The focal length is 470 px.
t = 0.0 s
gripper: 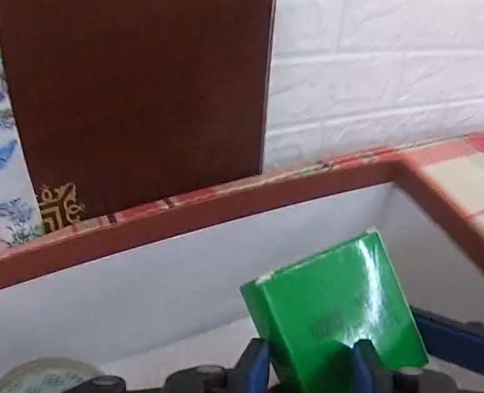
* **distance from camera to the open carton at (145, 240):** 22.3 cm.
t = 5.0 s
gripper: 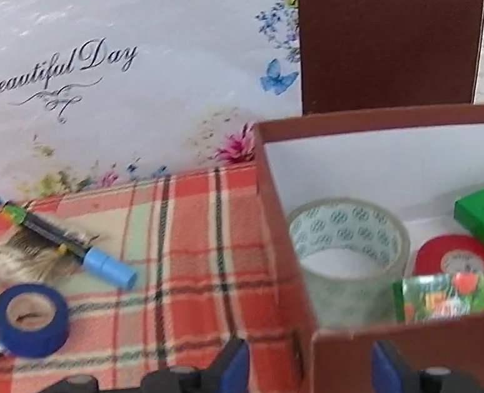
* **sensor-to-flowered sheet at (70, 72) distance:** 40.7 cm.
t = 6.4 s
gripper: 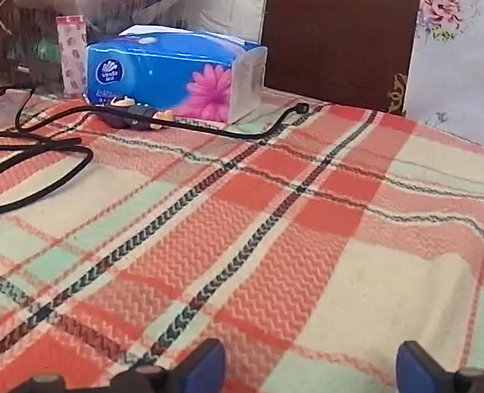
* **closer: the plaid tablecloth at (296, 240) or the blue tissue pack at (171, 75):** The plaid tablecloth.
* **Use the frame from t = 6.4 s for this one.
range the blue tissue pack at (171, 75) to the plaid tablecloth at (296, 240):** 19.2 cm.
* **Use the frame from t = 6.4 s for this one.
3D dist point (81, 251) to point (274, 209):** 10.4 cm.
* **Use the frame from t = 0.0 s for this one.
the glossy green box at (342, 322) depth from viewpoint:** 14.6 cm.
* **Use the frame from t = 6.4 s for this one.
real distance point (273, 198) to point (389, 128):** 18.8 cm.
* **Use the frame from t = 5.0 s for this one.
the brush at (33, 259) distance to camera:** 33.8 cm.
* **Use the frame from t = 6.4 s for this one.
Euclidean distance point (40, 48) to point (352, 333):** 40.5 cm.
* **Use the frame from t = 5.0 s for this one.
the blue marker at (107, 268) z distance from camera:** 33.0 cm.
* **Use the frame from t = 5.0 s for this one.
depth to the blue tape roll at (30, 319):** 29.5 cm.
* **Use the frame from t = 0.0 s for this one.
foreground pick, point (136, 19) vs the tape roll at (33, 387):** The tape roll at (33, 387).
